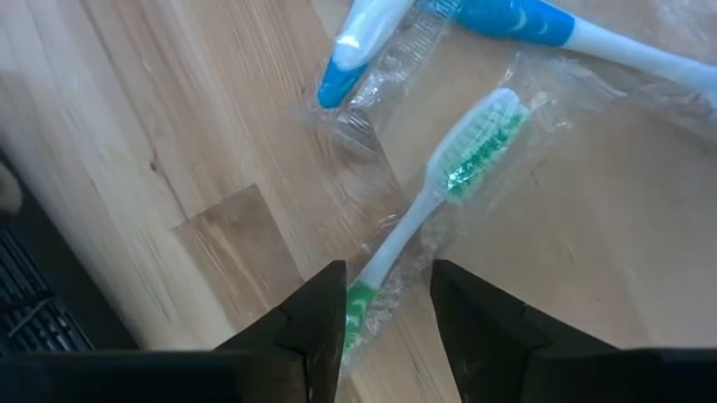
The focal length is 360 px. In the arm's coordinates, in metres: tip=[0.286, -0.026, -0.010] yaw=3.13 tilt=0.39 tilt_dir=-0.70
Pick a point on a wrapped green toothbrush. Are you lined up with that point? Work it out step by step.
Wrapped green toothbrush: pixel (431, 207)
Going straight down, the gripper lands at: (395, 266)
Error right in the image ≈ 0.010 m
Error up in the image ≈ 0.019 m
Image right, in the arm's axes = (cos(yaw), sin(yaw)) = (cos(3.13), sin(3.13)) = (-1.000, 0.012)
Image up, in the arm's axes = (-sin(yaw), cos(yaw)) = (-0.012, -1.000)
Move = error right × image right + error up × image up = 0.010 × (-1.000, 0.012) + 0.019 × (-0.012, -1.000) = (-0.010, -0.019) m
New position = tip + move = (0.286, -0.026) + (-0.010, -0.019) = (0.276, -0.045) m
Length of the move = √((-0.010)² + (-0.019)²) = 0.021 m
Lined up (within 0.02 m)? 0.021 ≥ 0.02, so no
